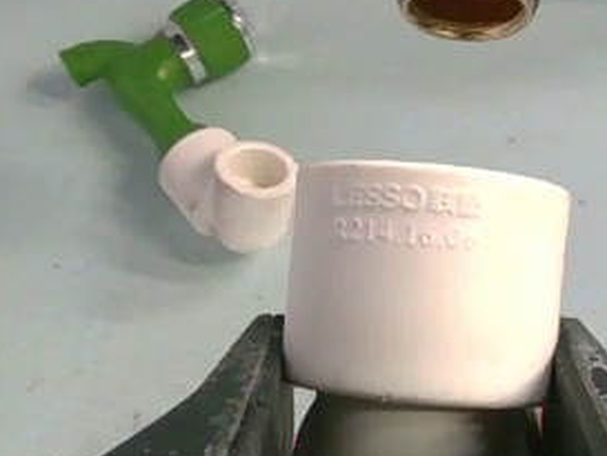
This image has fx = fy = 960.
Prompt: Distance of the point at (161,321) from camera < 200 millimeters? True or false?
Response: False.

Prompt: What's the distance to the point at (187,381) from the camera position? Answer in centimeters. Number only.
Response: 39.4

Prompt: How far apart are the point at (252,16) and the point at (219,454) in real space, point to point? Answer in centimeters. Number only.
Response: 42.3

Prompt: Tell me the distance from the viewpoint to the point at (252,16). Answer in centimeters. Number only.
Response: 49.5

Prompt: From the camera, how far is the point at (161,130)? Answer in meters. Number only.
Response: 0.435

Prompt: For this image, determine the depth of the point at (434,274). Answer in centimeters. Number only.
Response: 11.2

